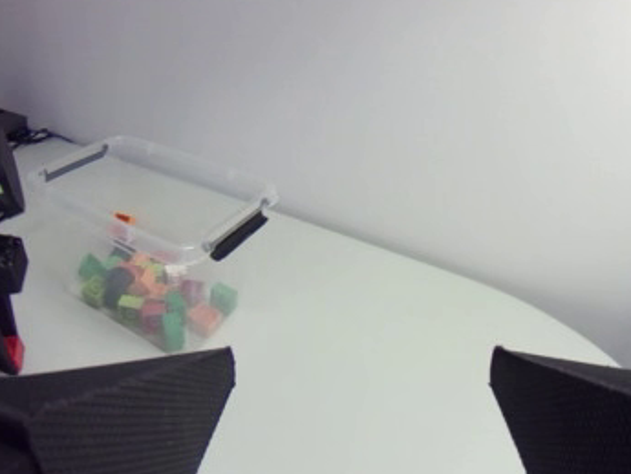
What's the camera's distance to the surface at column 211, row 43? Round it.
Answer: 73 cm
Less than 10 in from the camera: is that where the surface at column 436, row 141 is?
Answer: no
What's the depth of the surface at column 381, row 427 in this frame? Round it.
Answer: 43 cm
